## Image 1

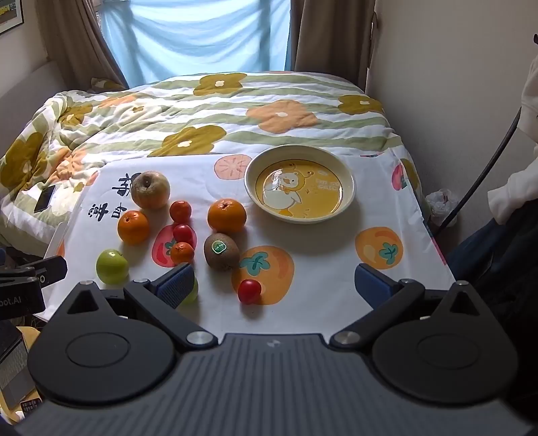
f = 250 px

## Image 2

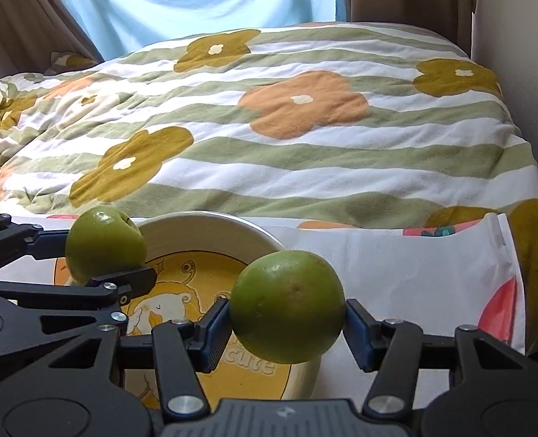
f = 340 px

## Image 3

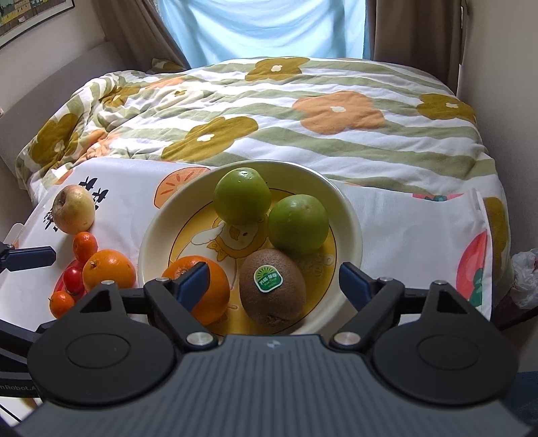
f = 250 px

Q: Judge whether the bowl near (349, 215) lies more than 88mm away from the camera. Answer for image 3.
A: yes
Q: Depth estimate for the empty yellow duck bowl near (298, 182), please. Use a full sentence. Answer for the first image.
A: The empty yellow duck bowl near (298, 182) lies at roughly 472mm from the camera.
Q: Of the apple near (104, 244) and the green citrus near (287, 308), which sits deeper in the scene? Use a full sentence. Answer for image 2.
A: Looking at the apple near (104, 244) and the green citrus near (287, 308), the one further back is the apple.
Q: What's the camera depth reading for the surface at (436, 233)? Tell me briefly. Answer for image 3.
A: The scene depth at the surface at (436, 233) is 211mm.
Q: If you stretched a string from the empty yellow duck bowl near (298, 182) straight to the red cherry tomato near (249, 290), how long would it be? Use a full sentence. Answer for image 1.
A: In the real scene, the empty yellow duck bowl near (298, 182) and the red cherry tomato near (249, 290) are separated by 235mm, point to point.
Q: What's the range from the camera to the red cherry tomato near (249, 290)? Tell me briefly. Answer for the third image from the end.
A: The depth of the red cherry tomato near (249, 290) is 316mm.
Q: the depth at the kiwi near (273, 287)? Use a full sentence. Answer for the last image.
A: In camera coordinates, the kiwi near (273, 287) has a depth of 165mm.
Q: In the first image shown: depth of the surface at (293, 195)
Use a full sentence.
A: The distance between the lens and the surface at (293, 195) is 449mm.
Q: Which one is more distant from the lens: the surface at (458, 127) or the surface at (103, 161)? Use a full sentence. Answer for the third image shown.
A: Depth comparison of the surface at (458, 127) and the surface at (103, 161): the farther is the surface at (458, 127).
